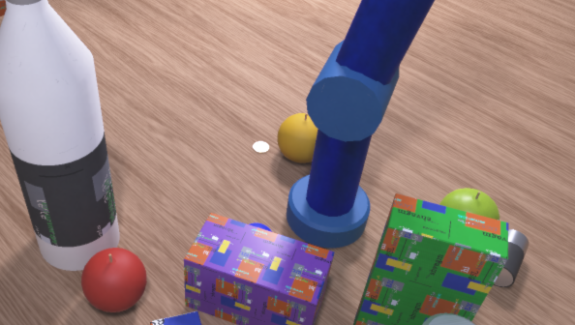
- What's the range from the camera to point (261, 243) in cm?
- About 57.1 centimetres
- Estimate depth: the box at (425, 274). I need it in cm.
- About 48.3 centimetres
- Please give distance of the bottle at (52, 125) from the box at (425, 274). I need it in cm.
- About 33.1 centimetres
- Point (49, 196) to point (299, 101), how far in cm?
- About 43.4 centimetres
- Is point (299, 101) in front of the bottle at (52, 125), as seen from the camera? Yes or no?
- No
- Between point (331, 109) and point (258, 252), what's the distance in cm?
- About 15.2 centimetres
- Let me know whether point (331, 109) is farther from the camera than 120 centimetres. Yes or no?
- No
